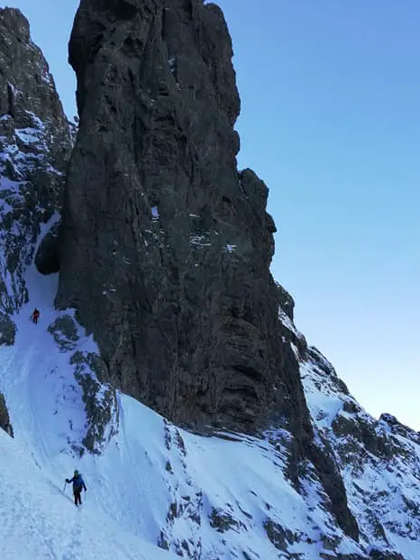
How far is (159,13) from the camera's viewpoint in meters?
58.7

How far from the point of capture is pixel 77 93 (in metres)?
55.9

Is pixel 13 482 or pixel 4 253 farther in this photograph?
pixel 4 253

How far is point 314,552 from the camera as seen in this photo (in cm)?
4653

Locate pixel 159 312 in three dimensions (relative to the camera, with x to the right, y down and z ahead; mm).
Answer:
(-3367, 2148, 47113)

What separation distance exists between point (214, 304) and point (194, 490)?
1736 centimetres

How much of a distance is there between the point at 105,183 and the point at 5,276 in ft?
29.6

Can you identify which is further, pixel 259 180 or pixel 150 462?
pixel 259 180

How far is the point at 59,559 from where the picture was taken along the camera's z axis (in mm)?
17978

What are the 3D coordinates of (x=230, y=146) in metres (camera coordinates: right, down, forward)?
(1.75, -11.56, 62.05)

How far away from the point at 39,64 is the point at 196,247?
28.8 metres

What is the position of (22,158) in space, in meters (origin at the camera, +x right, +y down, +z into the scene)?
(-14.47, -9.41, 55.05)

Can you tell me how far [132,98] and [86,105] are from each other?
13.2ft

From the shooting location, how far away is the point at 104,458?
35.6 meters

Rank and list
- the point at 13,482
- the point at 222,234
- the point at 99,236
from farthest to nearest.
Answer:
the point at 222,234 → the point at 99,236 → the point at 13,482

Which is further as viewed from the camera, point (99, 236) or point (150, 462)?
point (99, 236)

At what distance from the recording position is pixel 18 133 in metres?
57.7

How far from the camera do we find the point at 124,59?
5371cm

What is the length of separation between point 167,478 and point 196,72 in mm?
36569

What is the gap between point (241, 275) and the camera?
55.7 meters

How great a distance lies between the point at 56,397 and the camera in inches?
1498

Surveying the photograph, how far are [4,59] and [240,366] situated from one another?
34067 millimetres

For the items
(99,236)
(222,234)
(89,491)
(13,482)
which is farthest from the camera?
(222,234)
